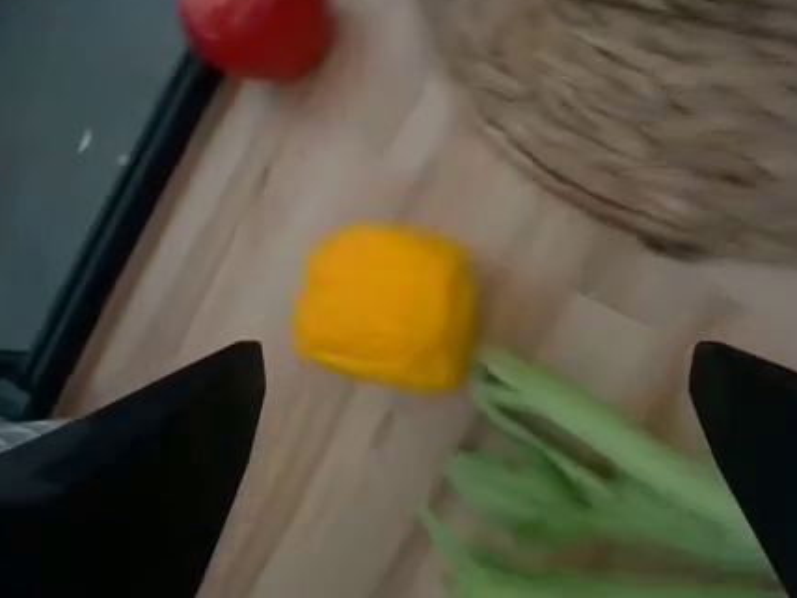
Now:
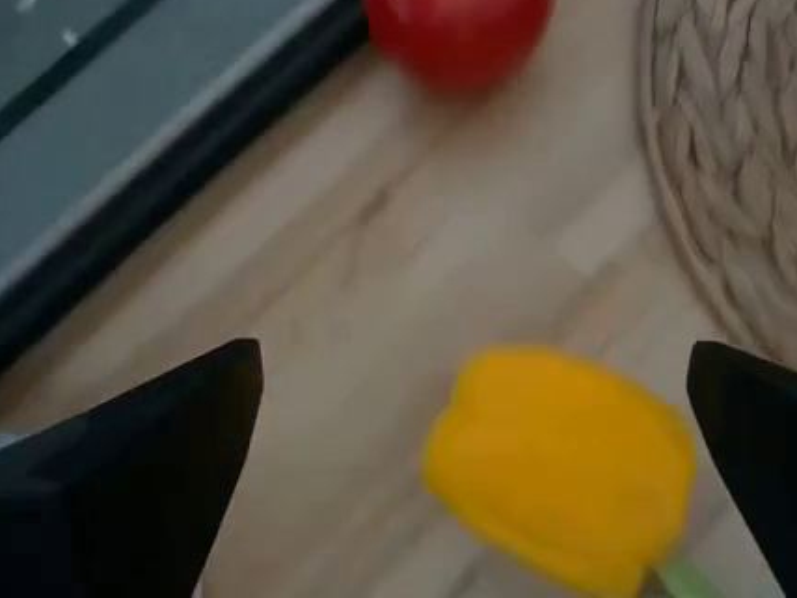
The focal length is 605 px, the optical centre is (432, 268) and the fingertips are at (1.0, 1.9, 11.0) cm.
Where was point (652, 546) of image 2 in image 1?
[436, 333]
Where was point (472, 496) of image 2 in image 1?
[318, 338]
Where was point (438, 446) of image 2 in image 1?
[302, 312]
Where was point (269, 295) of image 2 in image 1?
[210, 270]
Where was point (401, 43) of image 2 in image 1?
[229, 59]
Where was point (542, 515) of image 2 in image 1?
[360, 334]
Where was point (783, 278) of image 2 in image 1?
[551, 115]
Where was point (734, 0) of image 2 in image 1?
out of view
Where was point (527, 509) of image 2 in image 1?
[350, 333]
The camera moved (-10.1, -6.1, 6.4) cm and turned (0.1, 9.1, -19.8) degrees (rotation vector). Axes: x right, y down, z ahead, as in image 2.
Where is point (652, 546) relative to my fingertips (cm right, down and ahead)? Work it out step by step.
In image 1: (436, 333)
Lens distortion: small
Corrected for the turn = (436, 333) rotated by (-0.1, -9.1, 19.8) degrees = (318, 316)
Disparity in x = 318 - 652 = -334 px
Pixels from centre = 318 - 432 = -114 px
Depth = (focal length · move right - pixels from centre · move ahead) / disparity = (605 · (-10.1) - (-114) · 6.4) / (-334) = (-6110.5 - (-729.6)) / (-334) = -5380.9 / (-334) = 16.1 cm
Right of the camera = (x - centre x) · depth / focal length = (652 - 432) · 16.1 / 605 = 5.9 cm
Down from the camera = (y - centre y) · depth / focal length = (546 - 268) · 16.1 / 605 = 7.4 cm
From the fingertips = (right, down, depth) - fingertips = (5.9, 7.4, 16.1) - (1.0, 1.9, 11.0) = (4.9, 5.5, 5.1) cm
Would closing now pinch that exact spot? no
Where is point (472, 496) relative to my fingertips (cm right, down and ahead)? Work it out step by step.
In image 1: (318, 338)
Lens distortion: small
Corrected for the turn = (318, 338) rotated by (-0.1, -9.1, 19.8) degrees = (198, 281)
Disparity in x = 198 - 472 = -274 px
Pixels from centre = 198 - 432 = -234 px
Depth = (focal length · move right - pixels from centre · move ahead) / disparity = (605 · (-10.1) - (-234) · 6.4) / (-274) = (-6110.5 - (-1497.6)) / (-274) = -4612.9 / (-274) = 16.8 cm
Right of the camera = (x - centre x) · depth / focal length = (472 - 432) · 16.8 / 605 = 1.1 cm
Down from the camera = (y - centre y) · depth / focal length = (496 - 268) · 16.8 / 605 = 6.3 cm
From the fingertips = (right, down, depth) - fingertips = (1.1, 6.3, 16.8) - (1.0, 1.9, 11.0) = (0.1, 4.4, 5.8) cm
Would closing now pinch that exact spot? no
